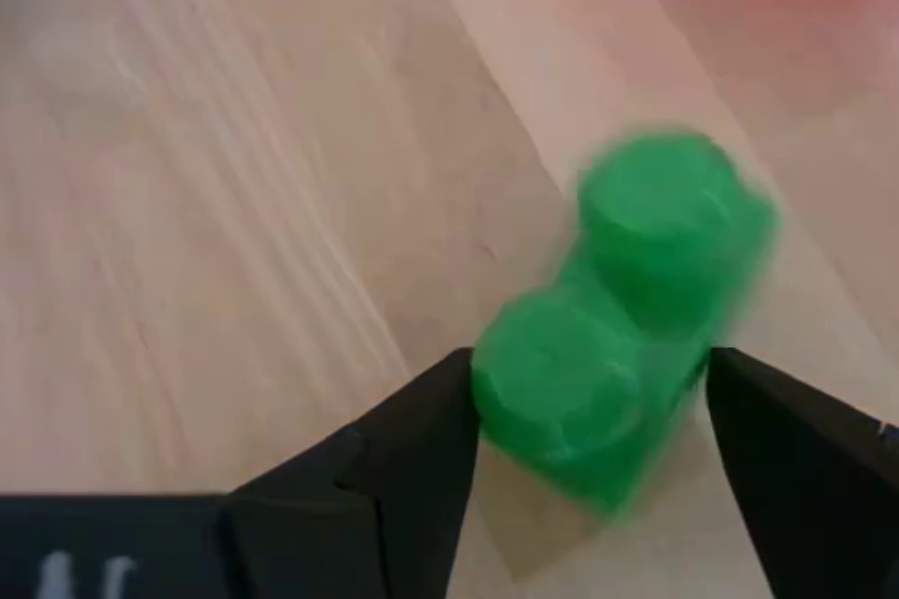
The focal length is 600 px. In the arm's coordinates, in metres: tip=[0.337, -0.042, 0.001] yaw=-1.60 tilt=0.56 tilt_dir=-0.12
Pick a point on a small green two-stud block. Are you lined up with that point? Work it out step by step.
Small green two-stud block: pixel (616, 341)
Spot straight below the gripper: (592, 372)
Gap right in the picture: about 0.001 m
Gap up in the picture: about 0.004 m
Picture right, in the arm's axes = (cos(yaw), sin(yaw)) = (cos(-1.60), sin(-1.60)) = (-0.029, -1.000)
Picture up, in the arm's axes = (-sin(yaw), cos(yaw)) = (1.000, -0.029)
Move = gap right * picture right + gap up * picture up = 0.001 * (-0.029, -1.000) + 0.004 * (1.000, -0.029) = (0.004, -0.001) m
Goal = tip + move = (0.337, -0.042) + (0.004, -0.001) = (0.341, -0.043) m
Distance to move = sqrt(0.004^2 + (-0.001)^2) = 0.004 m
Lined up (within 0.02 m)? 0.004 < 0.02, so yes
